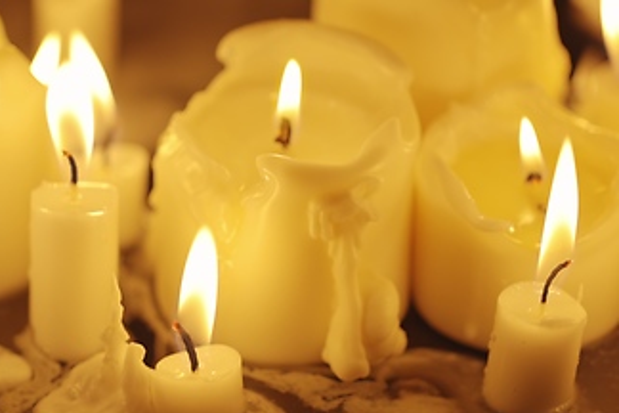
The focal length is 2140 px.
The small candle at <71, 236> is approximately 21 millimeters in width.
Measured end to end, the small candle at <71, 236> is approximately 76 millimeters.
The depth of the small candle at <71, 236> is 537 millimeters.
